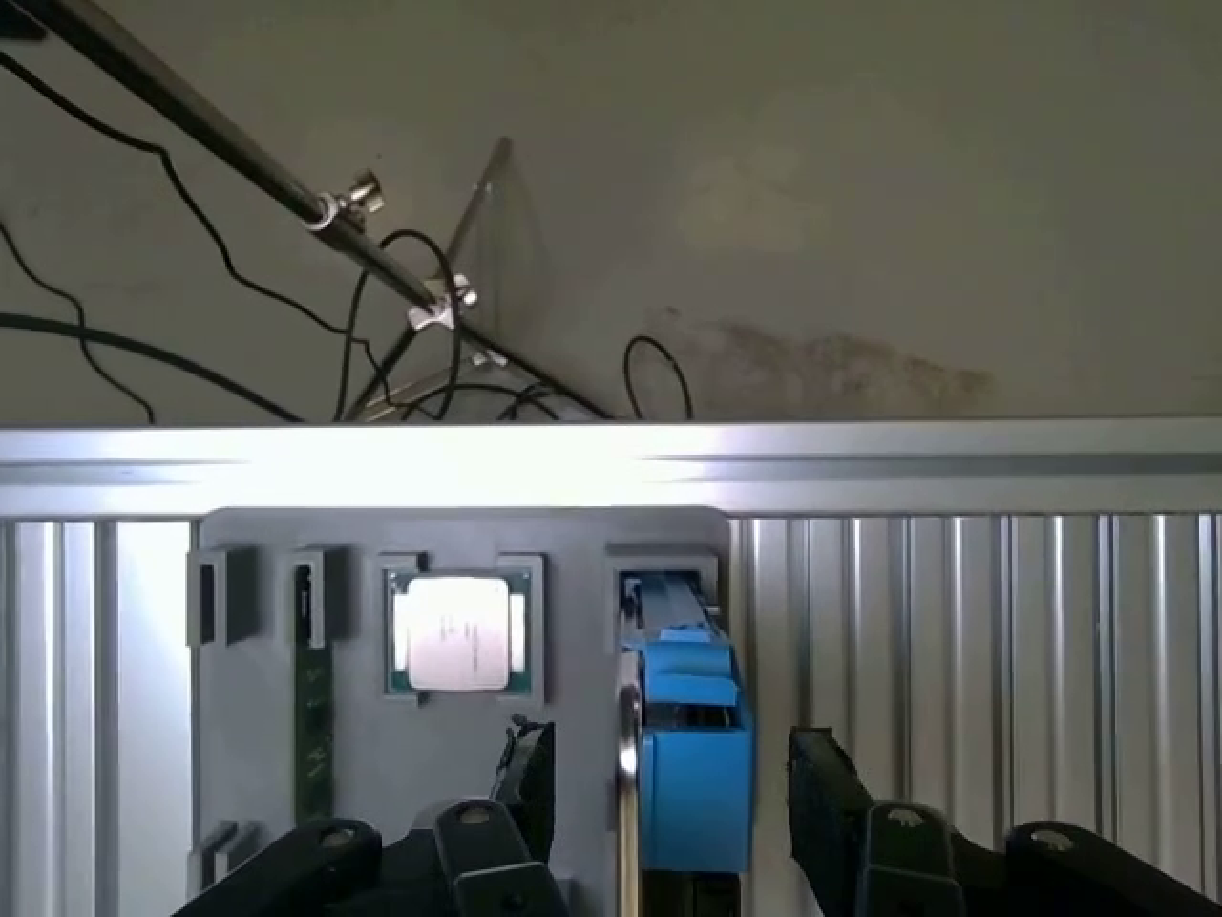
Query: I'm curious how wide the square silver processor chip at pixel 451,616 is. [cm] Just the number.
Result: 3.9
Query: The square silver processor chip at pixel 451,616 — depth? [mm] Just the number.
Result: 279
